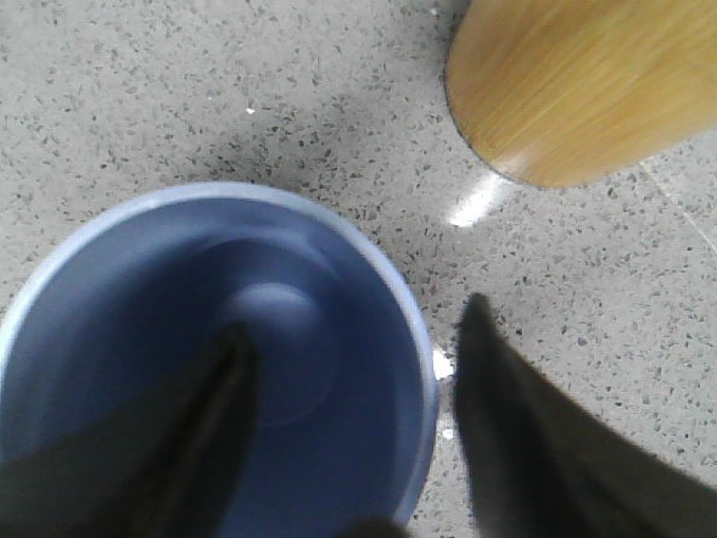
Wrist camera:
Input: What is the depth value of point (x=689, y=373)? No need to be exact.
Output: 22 centimeters
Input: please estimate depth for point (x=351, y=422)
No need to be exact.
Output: 17 centimeters
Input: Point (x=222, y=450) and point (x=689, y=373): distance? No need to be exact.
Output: 19 centimeters
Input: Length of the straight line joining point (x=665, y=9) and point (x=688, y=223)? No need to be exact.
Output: 14 centimeters
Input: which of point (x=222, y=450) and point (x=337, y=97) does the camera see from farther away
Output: point (x=337, y=97)
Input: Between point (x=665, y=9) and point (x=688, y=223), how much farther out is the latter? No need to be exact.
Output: 12 centimeters
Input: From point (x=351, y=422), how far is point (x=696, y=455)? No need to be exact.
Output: 13 centimeters
